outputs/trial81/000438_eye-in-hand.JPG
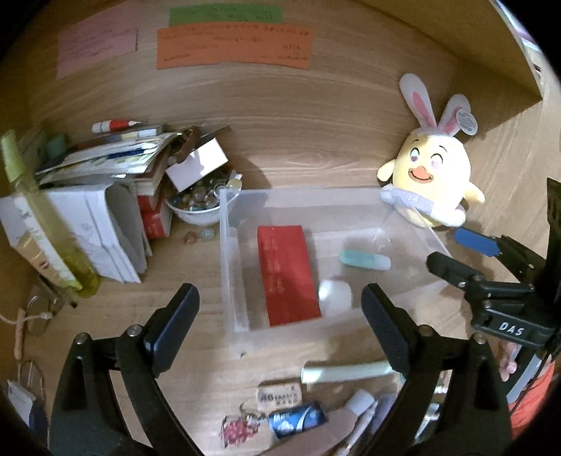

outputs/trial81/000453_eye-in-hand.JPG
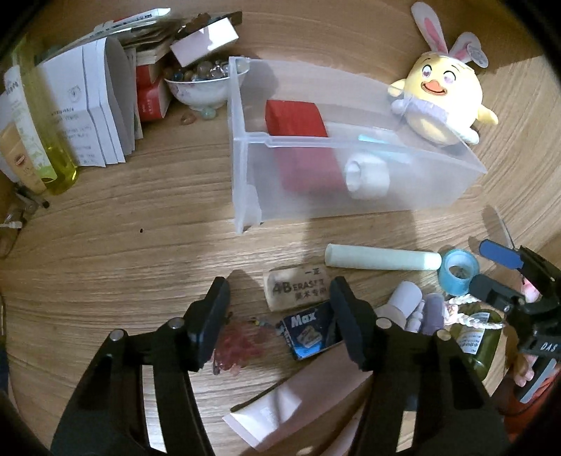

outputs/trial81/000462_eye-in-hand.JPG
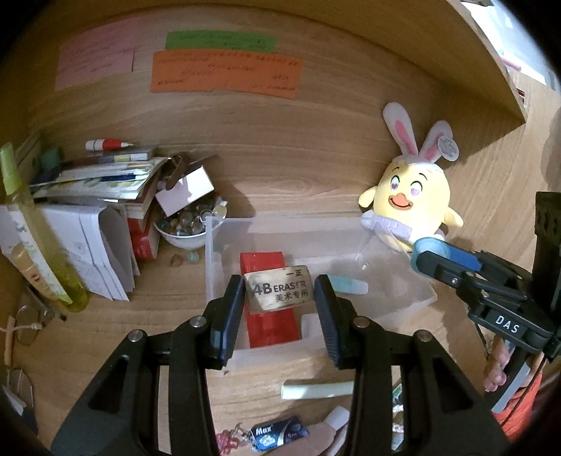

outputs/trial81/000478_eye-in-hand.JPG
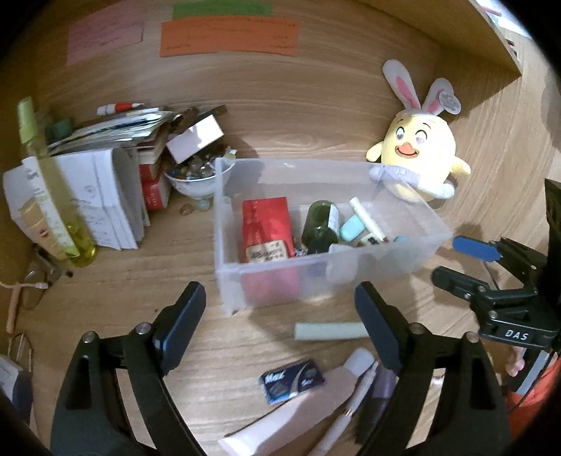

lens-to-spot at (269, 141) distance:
35.7 cm
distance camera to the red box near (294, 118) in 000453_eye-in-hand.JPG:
19.1 cm
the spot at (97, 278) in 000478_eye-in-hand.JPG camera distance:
18.4 cm
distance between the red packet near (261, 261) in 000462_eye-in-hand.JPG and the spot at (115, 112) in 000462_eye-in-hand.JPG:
30.0 cm
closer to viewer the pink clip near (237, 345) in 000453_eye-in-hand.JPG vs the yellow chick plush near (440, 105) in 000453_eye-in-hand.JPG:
The pink clip
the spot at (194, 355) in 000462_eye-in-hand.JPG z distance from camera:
5.7 cm
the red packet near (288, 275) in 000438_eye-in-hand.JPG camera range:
22.8 cm
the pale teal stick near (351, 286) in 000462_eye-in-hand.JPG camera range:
28.1 cm
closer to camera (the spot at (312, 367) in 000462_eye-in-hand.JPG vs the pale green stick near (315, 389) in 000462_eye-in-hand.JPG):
The pale green stick near (315, 389) in 000462_eye-in-hand.JPG
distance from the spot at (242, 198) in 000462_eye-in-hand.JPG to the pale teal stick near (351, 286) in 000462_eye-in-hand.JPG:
22.6 cm
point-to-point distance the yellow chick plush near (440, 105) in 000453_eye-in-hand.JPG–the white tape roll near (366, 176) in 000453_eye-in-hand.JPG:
26.7 cm
